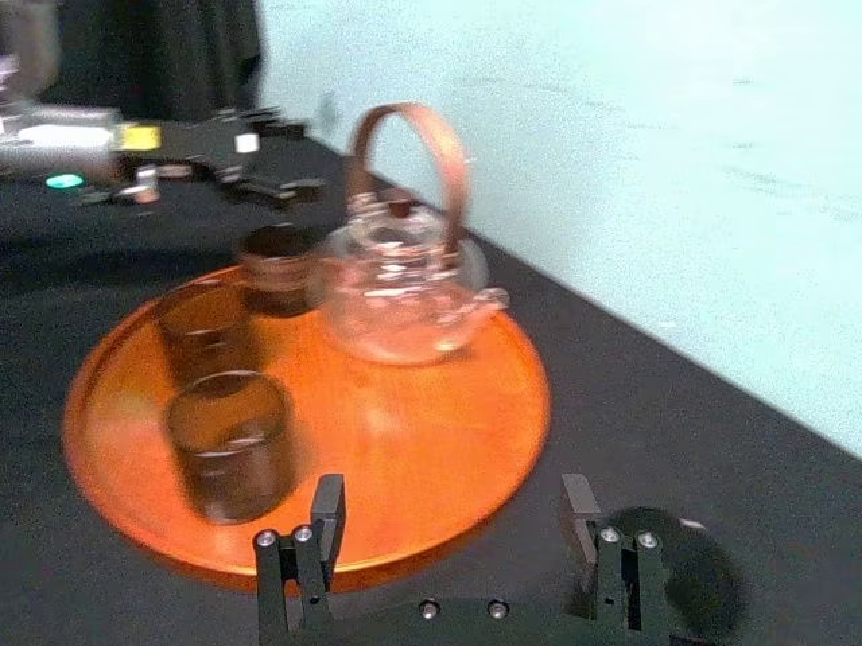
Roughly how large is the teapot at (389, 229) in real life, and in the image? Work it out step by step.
Actual span ≈ 18.8 cm
Edges: (359, 126), (429, 362)
Apparent span = √((429 − 359)² + (362 − 126)²) = 246 px
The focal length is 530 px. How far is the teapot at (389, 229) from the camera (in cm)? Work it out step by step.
Depth = focal length × actual span / apparent span = 530 × 18.8 / 246 = 40.5 cm
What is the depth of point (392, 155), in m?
0.751
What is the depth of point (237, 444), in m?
0.342
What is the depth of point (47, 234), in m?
0.560
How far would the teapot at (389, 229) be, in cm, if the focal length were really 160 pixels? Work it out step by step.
Depth = focal length × actual span / apparent span = 160 × 18.8 / 246 = 12.2 cm
